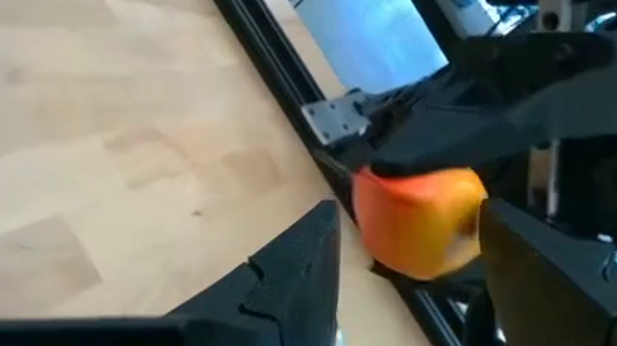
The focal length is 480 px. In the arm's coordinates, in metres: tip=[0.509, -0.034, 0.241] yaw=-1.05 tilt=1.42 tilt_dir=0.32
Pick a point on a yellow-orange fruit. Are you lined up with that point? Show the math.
Yellow-orange fruit: at (417, 211)
Where the gripper would land if lowered vertically: (408, 216)
Error right in the picture ≈ -0.002 m
Error up in the picture ≈ -0.003 m
Picture right, in the arm's axes = (cos(yaw), sin(yaw)) = (cos(-1.05), sin(-1.05)) = (0.498, -0.867)
Picture up, in the arm's axes = (-sin(yaw), cos(yaw)) = (0.867, 0.498)
Move = error right × picture right + error up × picture up = -0.002 × (0.498, -0.867) + (-0.003) × (0.867, 0.498) = (-0.004, 0.000) m
New position = tip + move = (0.509, -0.034) + (-0.004, 0.000) = (0.505, -0.034) m
Length of the move = √((-0.004)² + 0.000²) = 0.004 m
Lined up (within 0.02 m)? 0.004 < 0.02, so yes
